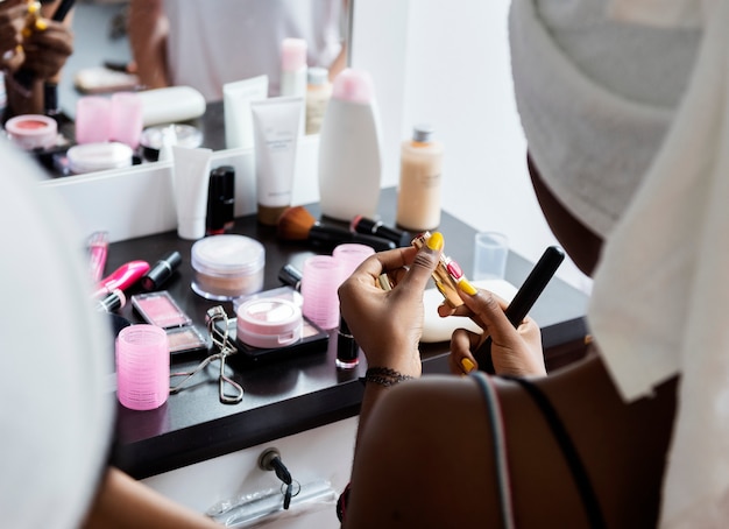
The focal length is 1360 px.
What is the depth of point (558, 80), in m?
0.940
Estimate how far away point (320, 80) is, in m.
1.648
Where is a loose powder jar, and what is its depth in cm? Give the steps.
Pixel: (227, 267)
Opposite edges: (195, 272), (264, 260)
Size in the image = √((264 − 195)² + (272 − 260)²) = 70 px
Real size ≈ 7.5 cm
Depth = focal length × real size / size in the image = 1360 × 7.5 / 70 = 145.7 cm
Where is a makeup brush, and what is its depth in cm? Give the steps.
Pixel: (323, 232)
Opposite edges: (278, 221), (394, 247)
Size in the image = √((394 − 278)² + (247 − 221)²) = 119 px
Real size ≈ 13.5 cm
Depth = focal length × real size / size in the image = 1360 × 13.5 / 119 = 154.3 cm
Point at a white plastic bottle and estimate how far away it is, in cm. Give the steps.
Pixel: (349, 149)
Opposite edges: (347, 220), (352, 69)
Size in the image = √((352 − 347)² + (220 − 69)²) = 151 px
Real size ≈ 17.8 cm
Depth = focal length × real size / size in the image = 1360 × 17.8 / 151 = 160.3 cm
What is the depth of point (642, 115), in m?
0.914
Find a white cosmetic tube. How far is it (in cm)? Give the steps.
Pixel: (275, 154)
Opposite edges: (270, 225), (278, 98)
Size in the image = √((278 − 270)² + (225 − 98)²) = 127 px
Real size ≈ 14.7 cm
Depth = focal length × real size / size in the image = 1360 × 14.7 / 127 = 157.4 cm
